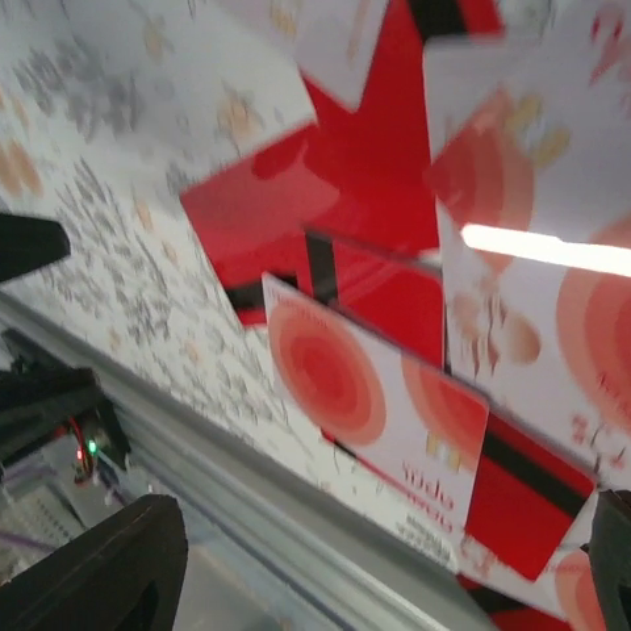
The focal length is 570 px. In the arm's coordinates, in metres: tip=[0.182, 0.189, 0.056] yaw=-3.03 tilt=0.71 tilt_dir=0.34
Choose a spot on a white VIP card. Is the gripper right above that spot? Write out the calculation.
White VIP card: at (324, 32)
Spot straight below the gripper: (538, 373)
Error right in the picture ≈ -0.060 m
Error up in the picture ≈ 0.066 m
Picture right, in the arm's axes = (cos(yaw), sin(yaw)) = (cos(-3.03), sin(-3.03)) = (-0.994, -0.111)
Picture up, in the arm's axes = (-sin(yaw), cos(yaw)) = (0.111, -0.994)
Move = error right · picture right + error up · picture up = -0.060 · (-0.994, -0.111) + 0.066 · (0.111, -0.994) = (0.067, -0.059) m
Goal = tip + move = (0.182, 0.189) + (0.067, -0.059) = (0.249, 0.130) m
Distance to move = √(0.067² + (-0.059)²) = 0.089 m
Lined up (within 0.02 m)? 0.089 ≥ 0.02, so no
